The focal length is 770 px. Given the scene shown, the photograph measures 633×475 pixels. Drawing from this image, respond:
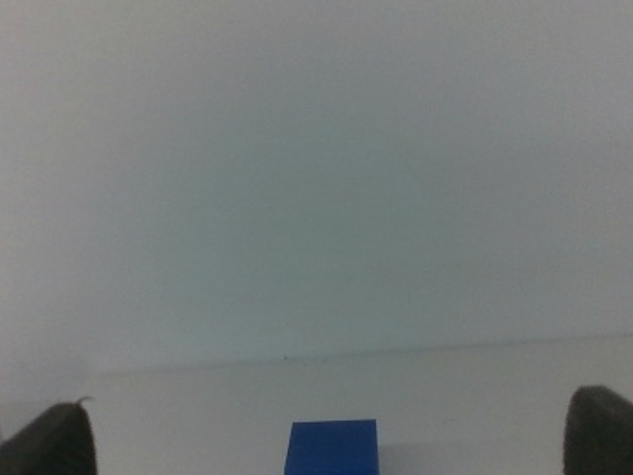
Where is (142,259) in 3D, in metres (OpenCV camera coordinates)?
(-0.143, 0.018, 0.630)

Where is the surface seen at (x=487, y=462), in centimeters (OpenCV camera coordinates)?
(11.0, 14.5, 49.7)

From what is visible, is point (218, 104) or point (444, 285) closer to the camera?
point (218, 104)

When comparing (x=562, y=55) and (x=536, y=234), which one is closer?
(x=562, y=55)

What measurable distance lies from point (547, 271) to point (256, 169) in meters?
0.25

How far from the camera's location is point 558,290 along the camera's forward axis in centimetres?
64.5

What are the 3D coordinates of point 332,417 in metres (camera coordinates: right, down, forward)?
(0.012, 0.133, 0.567)

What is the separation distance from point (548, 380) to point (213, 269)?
0.914 ft

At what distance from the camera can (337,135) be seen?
1.978ft

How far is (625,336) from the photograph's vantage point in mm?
654

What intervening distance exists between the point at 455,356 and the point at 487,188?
14.3cm

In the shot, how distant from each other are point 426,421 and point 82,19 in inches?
15.24

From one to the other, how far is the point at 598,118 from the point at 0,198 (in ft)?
1.55

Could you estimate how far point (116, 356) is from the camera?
0.66 m

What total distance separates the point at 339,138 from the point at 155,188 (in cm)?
15.1

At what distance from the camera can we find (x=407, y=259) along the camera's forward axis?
0.63m

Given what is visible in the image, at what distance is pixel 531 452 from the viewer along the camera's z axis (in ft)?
1.66

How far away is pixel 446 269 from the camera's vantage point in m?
0.64

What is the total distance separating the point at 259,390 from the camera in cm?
61.5

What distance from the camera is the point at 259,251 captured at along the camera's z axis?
24.79 inches
